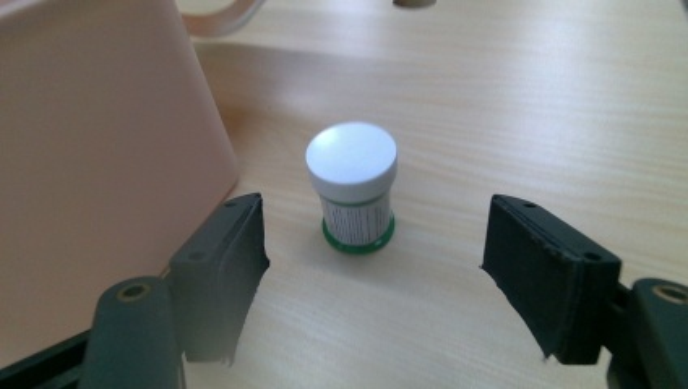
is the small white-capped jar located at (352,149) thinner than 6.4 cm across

Yep.

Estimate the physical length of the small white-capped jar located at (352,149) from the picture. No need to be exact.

7 cm.

